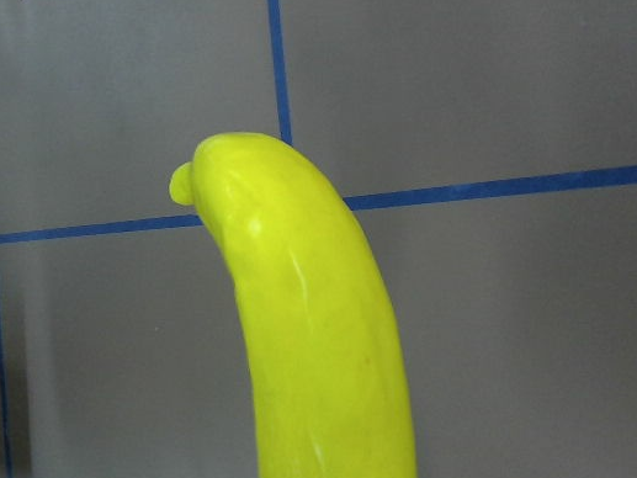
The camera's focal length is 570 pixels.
Operator: Quick one: depth of point [197, 377]? Reply in plain English.
Robot: Close to 0.480 m.
Operator: Camera-to-point [249, 142] range? Reply in plain English.
Robot: 0.168 m.
Operator: Checking: how far is point [338, 137] from my camera right now? Reply in plain English.
Robot: Somewhere near 0.407 m.
Operator: Is point [101, 430] farther from the camera than point [595, 267]? Return a boolean.
Robot: True
